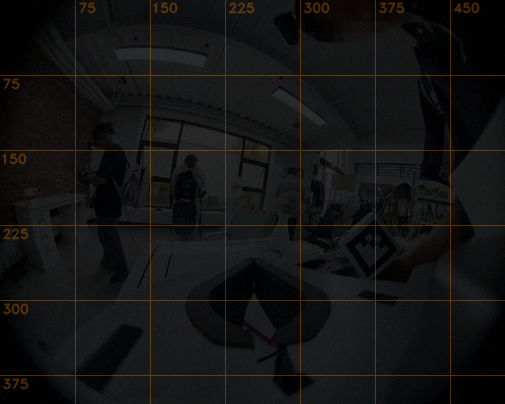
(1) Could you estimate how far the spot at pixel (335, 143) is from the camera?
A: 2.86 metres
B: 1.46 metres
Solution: A
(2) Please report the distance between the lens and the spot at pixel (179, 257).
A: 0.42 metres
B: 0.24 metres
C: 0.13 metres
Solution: A
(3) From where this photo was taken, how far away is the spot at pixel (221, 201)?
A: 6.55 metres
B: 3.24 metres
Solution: B
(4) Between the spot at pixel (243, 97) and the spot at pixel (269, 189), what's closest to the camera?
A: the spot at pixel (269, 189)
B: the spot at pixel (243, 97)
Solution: B
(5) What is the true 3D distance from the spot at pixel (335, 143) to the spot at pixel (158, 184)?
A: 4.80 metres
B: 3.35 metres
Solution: A
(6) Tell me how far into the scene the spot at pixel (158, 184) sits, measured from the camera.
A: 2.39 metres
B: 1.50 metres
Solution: A
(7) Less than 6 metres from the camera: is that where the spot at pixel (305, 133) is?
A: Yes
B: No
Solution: A
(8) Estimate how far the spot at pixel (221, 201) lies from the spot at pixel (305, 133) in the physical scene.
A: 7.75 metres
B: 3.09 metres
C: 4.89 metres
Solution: B
